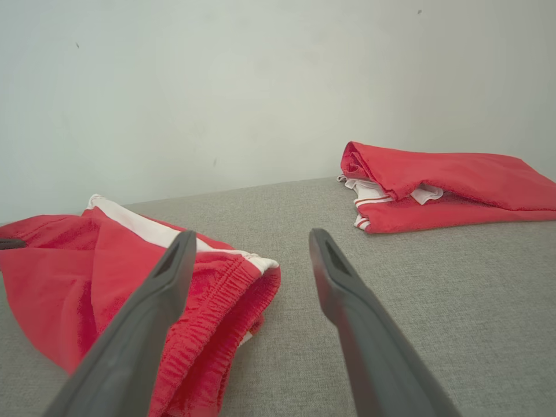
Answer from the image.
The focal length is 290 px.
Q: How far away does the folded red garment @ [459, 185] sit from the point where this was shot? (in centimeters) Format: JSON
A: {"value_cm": 29.3}
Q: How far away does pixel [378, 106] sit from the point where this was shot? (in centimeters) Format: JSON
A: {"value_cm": 56.1}
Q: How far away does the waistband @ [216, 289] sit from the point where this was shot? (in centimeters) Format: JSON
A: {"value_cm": 16.2}
